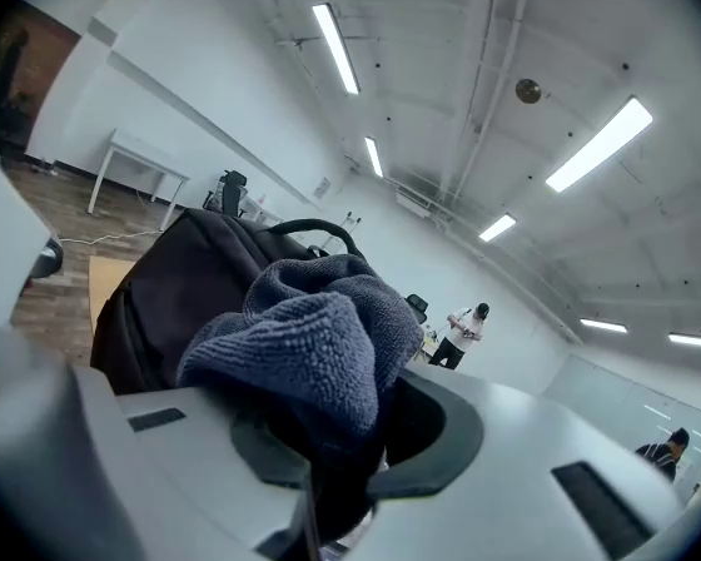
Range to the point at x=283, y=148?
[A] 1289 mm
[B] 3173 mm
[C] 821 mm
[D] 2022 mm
B

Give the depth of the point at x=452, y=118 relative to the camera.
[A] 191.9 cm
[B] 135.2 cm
A

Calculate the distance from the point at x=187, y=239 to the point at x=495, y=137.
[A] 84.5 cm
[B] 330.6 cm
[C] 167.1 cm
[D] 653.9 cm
B

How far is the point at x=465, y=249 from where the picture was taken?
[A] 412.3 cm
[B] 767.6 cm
A

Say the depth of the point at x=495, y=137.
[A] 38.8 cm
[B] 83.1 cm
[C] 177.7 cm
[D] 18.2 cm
C

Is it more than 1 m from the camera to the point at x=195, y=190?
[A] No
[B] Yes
B

